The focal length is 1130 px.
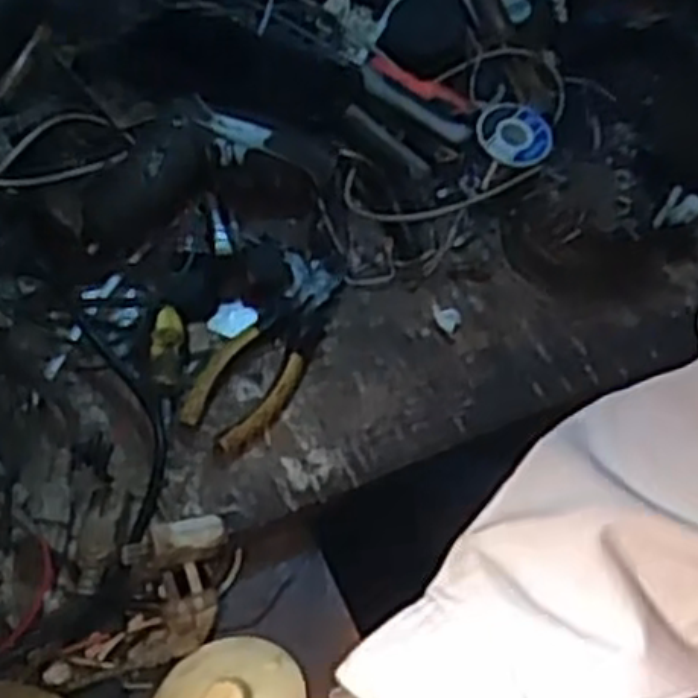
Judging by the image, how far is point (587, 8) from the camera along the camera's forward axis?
93.2 cm

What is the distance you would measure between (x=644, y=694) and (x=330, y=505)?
0.305m

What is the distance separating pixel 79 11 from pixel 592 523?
0.676 m

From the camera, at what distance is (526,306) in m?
0.783

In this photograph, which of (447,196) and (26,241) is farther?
(447,196)

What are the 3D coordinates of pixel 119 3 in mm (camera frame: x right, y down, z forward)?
(-191, -287, 930)

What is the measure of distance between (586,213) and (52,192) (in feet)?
1.187

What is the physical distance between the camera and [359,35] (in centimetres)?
90.5

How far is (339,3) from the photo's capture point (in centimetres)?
91.6

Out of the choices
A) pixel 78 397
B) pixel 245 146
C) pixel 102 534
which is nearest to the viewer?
pixel 102 534

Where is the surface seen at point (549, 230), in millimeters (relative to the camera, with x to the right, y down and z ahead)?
(131, -78, 757)

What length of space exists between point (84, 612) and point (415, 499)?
216mm

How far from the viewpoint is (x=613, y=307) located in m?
0.790

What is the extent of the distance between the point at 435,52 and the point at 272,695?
505 millimetres

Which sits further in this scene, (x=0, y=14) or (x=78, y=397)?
(x=0, y=14)

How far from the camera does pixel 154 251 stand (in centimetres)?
78.5

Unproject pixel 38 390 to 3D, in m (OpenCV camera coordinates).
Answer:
(-0.198, 0.026, 0.706)

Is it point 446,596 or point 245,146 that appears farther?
point 245,146

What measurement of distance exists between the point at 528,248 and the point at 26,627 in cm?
42.8

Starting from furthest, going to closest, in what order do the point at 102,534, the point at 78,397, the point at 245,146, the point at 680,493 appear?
the point at 245,146, the point at 78,397, the point at 102,534, the point at 680,493

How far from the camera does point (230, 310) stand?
75.8cm

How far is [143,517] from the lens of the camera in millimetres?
669

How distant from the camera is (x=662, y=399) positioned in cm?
45.3
